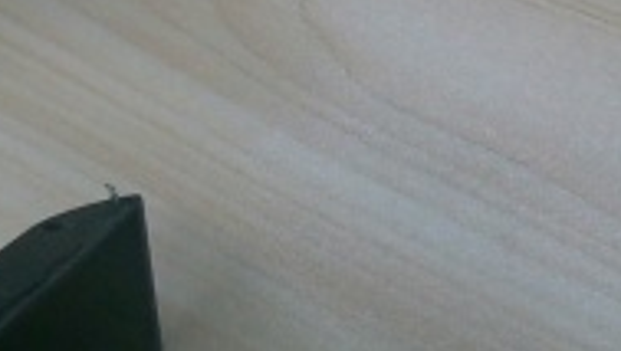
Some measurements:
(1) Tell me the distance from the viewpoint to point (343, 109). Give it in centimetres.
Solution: 11.6
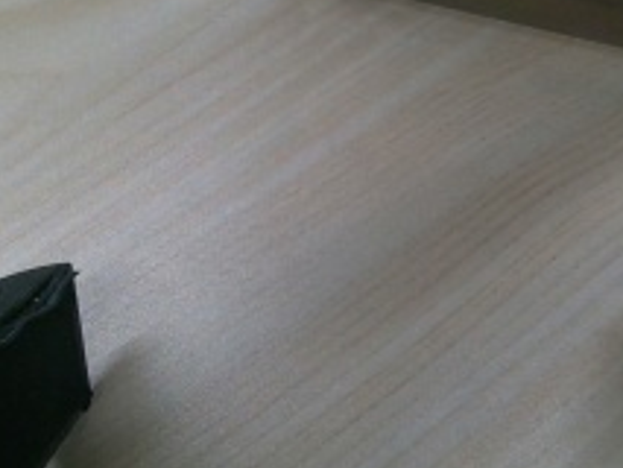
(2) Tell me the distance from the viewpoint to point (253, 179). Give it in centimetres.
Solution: 12.1
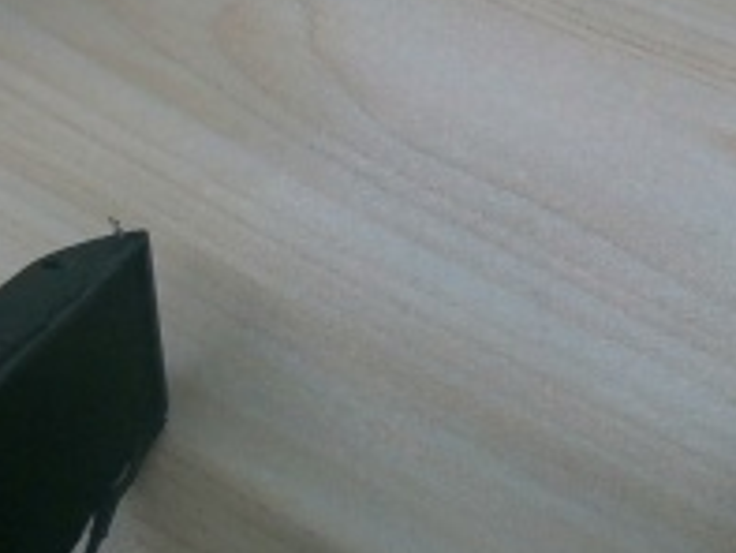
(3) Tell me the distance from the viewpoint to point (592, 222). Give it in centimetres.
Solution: 10.8
